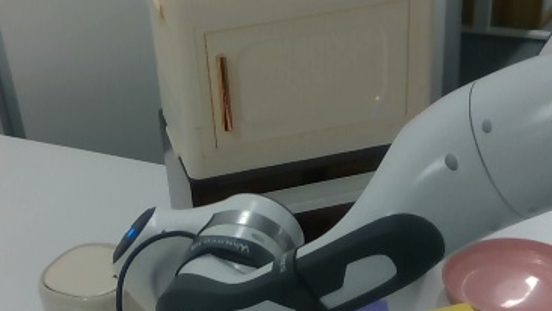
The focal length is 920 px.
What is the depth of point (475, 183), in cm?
64.9
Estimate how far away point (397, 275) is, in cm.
67.9
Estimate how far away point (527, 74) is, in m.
0.633
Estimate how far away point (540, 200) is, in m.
0.645
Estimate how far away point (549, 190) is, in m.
0.637
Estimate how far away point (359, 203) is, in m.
0.687
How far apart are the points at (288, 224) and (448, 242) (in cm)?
18.5
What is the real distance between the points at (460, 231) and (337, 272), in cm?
9.5
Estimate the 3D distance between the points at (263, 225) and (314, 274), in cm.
12.2
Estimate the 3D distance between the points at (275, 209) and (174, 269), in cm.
11.0
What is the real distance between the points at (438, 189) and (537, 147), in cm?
7.4
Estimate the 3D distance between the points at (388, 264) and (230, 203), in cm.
19.9
